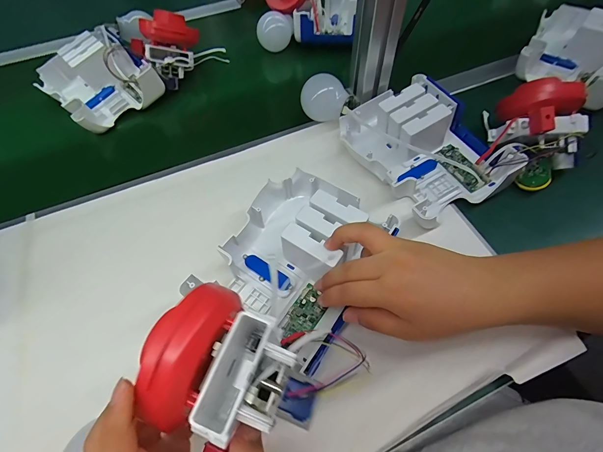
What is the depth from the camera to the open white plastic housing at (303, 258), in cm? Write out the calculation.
Edges: (351, 193), (262, 314)
Physical size across the view ≈ 14.8 cm
Size in the image = √((351 − 262)² + (314 − 193)²) = 150 px
Focal length ≈ 310 px
Depth = focal length × physical size / size in the image = 310 × 14.8 / 150 = 30.6 cm
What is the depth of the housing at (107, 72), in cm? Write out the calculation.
Edges: (75, 36), (148, 106)
Physical size across the view ≈ 15.9 cm
Size in the image = √((148 − 75)² + (106 − 36)²) = 101 px
Depth = focal length × physical size / size in the image = 310 × 15.9 / 101 = 48.8 cm
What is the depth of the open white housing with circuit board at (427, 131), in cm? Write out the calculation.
Edges: (381, 93), (486, 200)
Physical size across the view ≈ 18.5 cm
Size in the image = √((486 − 381)² + (200 − 93)²) = 150 px
Depth = focal length × physical size / size in the image = 310 × 18.5 / 150 = 38.2 cm
